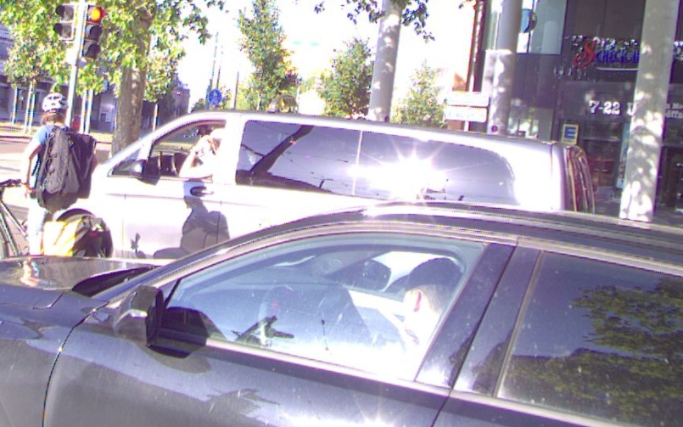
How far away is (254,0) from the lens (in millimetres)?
37891

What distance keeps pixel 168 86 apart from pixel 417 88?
15.9 m

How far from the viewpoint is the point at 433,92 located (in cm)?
5530

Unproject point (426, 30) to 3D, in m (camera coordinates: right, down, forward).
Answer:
(2.12, -4.57, 22.17)

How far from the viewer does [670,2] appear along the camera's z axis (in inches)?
960

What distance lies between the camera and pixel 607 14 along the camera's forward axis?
137ft

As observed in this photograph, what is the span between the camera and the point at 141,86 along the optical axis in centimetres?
1716

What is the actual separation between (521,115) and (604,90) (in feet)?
17.9

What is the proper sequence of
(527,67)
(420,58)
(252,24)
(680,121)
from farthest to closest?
(420,58) → (527,67) → (252,24) → (680,121)

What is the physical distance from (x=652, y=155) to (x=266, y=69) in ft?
57.2

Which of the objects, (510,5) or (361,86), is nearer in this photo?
(510,5)

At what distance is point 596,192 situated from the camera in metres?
7.71

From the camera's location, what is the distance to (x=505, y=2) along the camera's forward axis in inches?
1435

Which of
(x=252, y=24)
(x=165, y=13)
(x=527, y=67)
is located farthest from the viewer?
(x=527, y=67)

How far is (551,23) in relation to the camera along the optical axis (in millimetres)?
41719

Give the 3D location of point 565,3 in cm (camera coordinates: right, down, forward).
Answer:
(1032, -958, 4143)

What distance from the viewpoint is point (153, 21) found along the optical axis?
50.4 feet

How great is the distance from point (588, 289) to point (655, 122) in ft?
78.3

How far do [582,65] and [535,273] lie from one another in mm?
37285

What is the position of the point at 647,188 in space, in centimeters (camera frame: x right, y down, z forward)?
(809, -72, 2471)

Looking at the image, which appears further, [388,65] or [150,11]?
[388,65]

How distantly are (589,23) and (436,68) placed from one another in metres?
14.1

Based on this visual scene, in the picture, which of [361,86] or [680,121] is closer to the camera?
[680,121]
